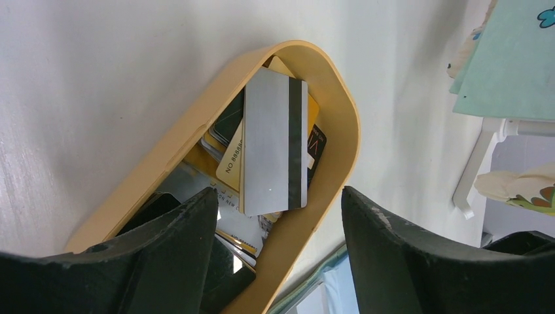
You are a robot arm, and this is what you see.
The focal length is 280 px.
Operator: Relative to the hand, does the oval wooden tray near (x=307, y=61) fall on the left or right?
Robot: The oval wooden tray near (x=307, y=61)? right.
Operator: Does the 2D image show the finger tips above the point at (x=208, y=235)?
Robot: Yes.
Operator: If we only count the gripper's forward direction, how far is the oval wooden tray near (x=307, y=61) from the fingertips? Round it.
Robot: It's 7 cm.
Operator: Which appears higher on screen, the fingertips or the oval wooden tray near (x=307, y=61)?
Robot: The oval wooden tray near (x=307, y=61) is higher in the photo.
